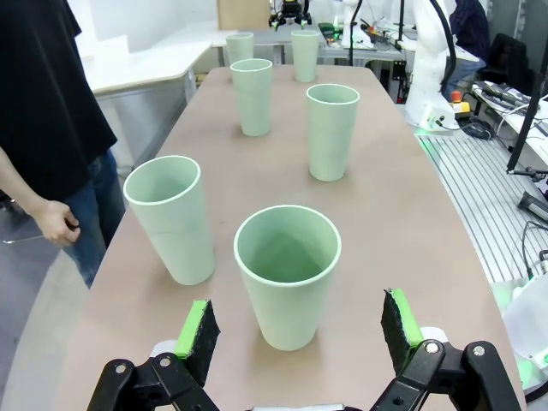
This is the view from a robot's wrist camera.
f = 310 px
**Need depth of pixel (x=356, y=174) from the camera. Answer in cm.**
58.0 cm or so.

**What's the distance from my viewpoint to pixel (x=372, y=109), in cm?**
About 79.3 cm.

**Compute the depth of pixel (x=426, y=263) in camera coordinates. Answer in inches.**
Estimated at 16.5 in.

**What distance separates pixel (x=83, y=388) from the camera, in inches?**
Pixel (x=83, y=388) sits about 11.4 in away.

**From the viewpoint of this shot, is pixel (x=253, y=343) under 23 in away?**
yes

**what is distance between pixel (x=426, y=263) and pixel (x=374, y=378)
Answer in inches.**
My estimate is 7.7 in.

